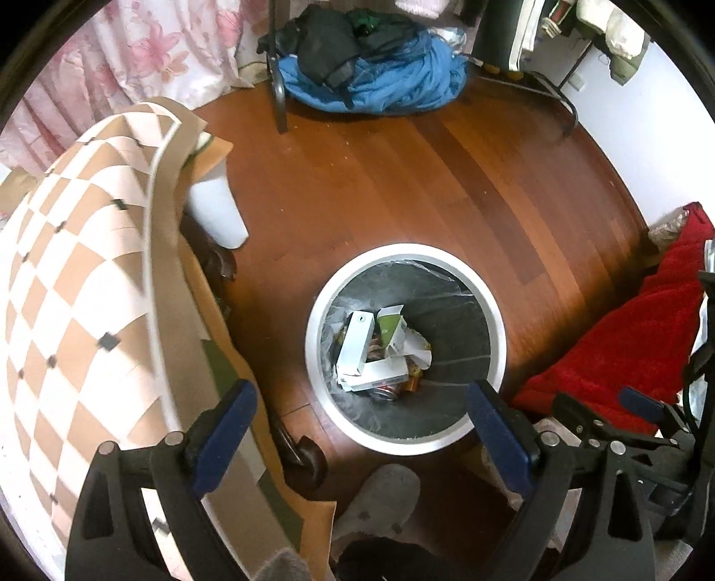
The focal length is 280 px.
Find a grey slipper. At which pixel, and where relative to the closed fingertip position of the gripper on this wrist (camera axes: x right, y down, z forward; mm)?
(380,505), offset (40, 351, 284)

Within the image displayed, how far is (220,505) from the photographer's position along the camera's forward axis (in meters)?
0.112

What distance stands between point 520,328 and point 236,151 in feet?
2.995

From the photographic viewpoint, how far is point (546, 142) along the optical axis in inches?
32.20

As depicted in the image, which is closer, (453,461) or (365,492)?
(365,492)

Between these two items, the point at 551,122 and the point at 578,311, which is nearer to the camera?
the point at 578,311

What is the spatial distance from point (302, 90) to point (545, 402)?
36.55 inches

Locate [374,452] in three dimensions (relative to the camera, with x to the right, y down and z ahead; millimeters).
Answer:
(33, 313, 509)

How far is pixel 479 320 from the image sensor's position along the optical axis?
34.2cm

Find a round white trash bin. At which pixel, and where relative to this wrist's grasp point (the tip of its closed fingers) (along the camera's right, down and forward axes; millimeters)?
[404, 440], offset (52, 125, 153)

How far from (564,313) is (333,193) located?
2.386 feet

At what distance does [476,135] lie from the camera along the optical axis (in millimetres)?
754

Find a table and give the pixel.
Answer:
[76,290]

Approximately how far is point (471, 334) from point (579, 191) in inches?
38.63

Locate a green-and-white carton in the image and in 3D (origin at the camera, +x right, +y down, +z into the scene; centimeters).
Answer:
[391, 328], at (5.2, 4.2, 42.9)

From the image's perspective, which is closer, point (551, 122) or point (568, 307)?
point (568, 307)

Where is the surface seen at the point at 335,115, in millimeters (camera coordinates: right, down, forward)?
(-71, -574, 707)

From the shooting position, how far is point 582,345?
48.0cm

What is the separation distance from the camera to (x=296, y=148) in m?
0.664

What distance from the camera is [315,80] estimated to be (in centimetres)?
52.2

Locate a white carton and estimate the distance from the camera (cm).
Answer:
(355, 341), 43.4 cm

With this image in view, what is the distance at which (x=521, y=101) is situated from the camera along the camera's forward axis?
2.893 feet
